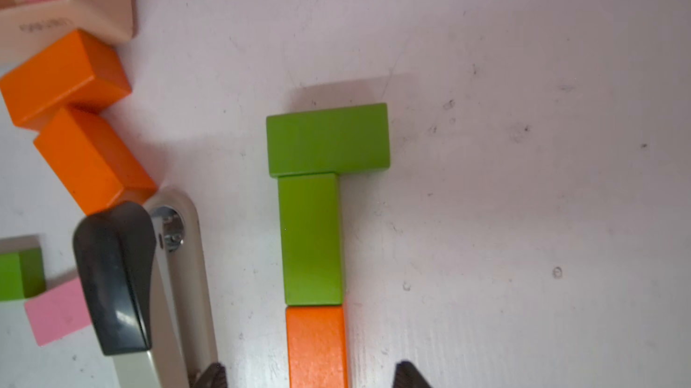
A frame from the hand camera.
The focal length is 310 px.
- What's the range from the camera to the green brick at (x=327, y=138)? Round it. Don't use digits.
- Sixteen centimetres.
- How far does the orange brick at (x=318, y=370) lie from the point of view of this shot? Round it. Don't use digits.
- Sixteen centimetres.
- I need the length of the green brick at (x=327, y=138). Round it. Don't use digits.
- Six centimetres.
